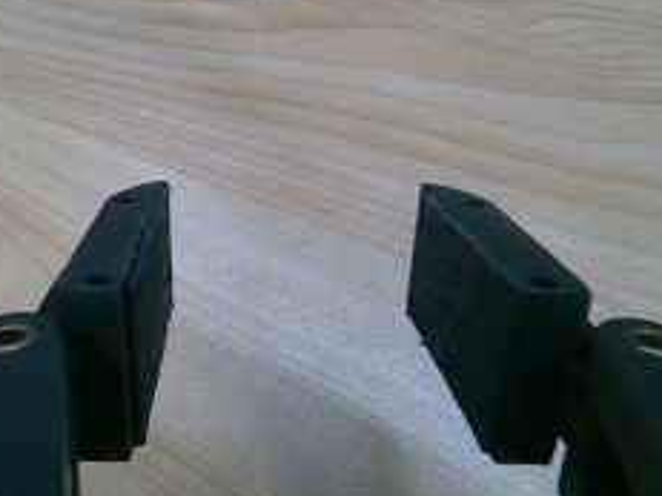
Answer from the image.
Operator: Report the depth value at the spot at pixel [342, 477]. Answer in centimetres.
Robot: Maybe 12.3 cm.
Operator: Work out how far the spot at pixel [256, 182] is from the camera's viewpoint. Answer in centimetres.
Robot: Estimated at 16.4 cm.
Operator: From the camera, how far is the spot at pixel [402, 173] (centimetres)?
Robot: The camera is 16.7 cm from the spot at pixel [402, 173].
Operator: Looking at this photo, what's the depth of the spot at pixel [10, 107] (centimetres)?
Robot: About 17.9 cm.
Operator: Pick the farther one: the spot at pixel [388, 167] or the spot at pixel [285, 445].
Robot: The spot at pixel [388, 167] sits farther back.
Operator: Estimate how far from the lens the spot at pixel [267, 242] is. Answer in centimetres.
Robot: Depth: 15.3 cm.
